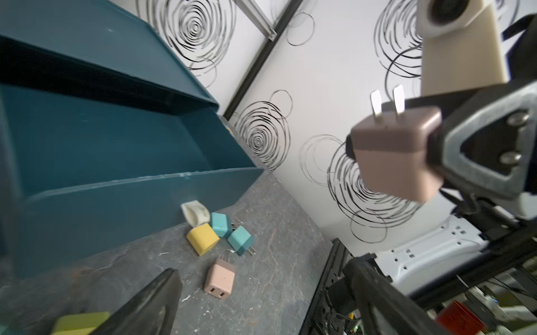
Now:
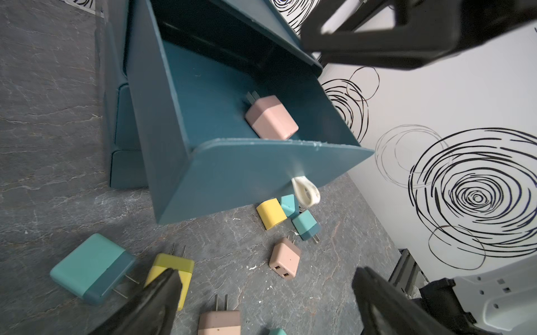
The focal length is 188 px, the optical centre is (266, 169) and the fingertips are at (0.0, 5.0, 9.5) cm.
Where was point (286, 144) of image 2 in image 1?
[143, 180]
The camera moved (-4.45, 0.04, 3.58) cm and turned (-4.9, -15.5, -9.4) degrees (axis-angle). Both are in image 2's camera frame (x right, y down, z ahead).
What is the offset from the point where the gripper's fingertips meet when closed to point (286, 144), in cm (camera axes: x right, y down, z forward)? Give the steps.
Same point in image 1: (143, 180)
Lens distortion: small
Without the rotation = (143, 180) rotated by (4.9, 15.5, 9.4) degrees = (207, 150)
Disparity in x = 207 - 286 = -79 px
Pixels from centre = 207 - 266 = -59 px
Depth = (focal length * move right - pixels from centre * move ahead) / disparity = (188 * (-4.45) - (-59) * 3.58) / (-79) = (-836.6 - (-211.22)) / (-79) = -625.38 / (-79) = 7.9 cm
Right of the camera = (x - centre x) * depth / focal length = (286 - 266) * 7.9 / 188 = 0.8 cm
Down from the camera = (y - centre y) * depth / focal length = (144 - 169) * 7.9 / 188 = -1.1 cm
Offset = (right, down, depth) - fingertips = (0.8, -1.1, 7.9) - (0.0, 5.0, 9.5) = (0.8, -6.1, -1.6) cm
If I closed now, would that point be between the fingertips? no
